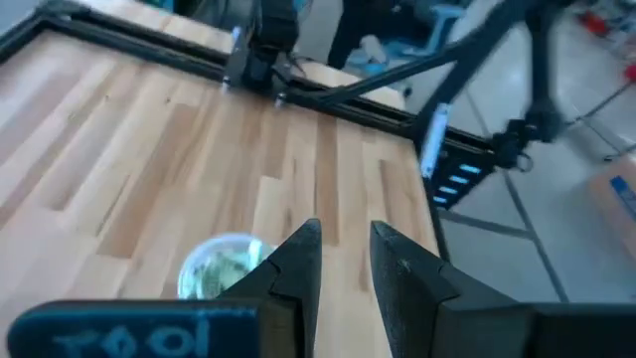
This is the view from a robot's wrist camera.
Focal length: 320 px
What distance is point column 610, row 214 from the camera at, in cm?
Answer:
263.3cm
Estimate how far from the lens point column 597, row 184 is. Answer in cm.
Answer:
283.0cm
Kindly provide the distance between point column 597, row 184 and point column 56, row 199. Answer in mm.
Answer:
3707mm
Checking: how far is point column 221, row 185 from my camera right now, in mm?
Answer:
484mm
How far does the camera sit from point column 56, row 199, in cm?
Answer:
39.0cm
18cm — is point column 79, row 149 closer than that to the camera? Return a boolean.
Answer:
false
